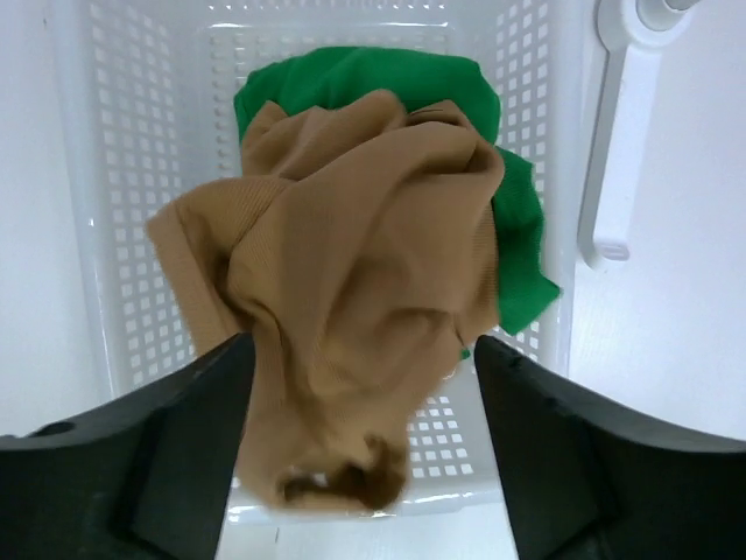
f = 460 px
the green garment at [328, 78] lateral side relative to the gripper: Left.
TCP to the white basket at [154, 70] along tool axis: 20.1 centimetres.
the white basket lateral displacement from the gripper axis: Left 13.7 centimetres.
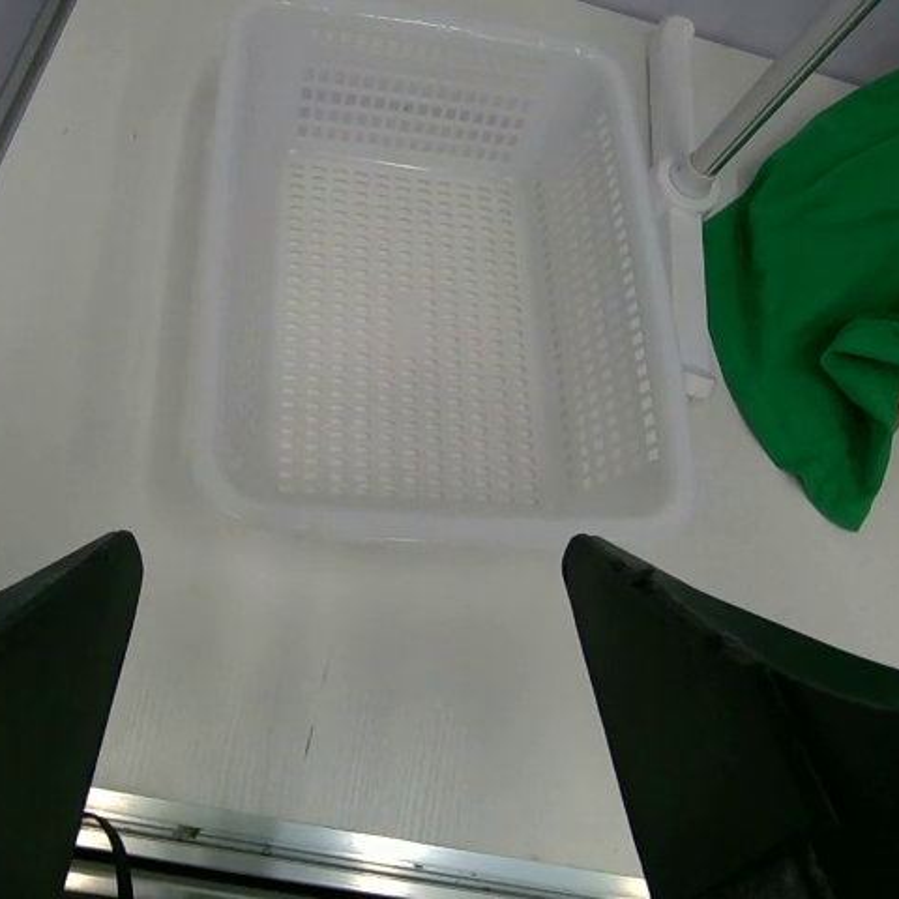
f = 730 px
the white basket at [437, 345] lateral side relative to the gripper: Right.
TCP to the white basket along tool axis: 30.1 centimetres.
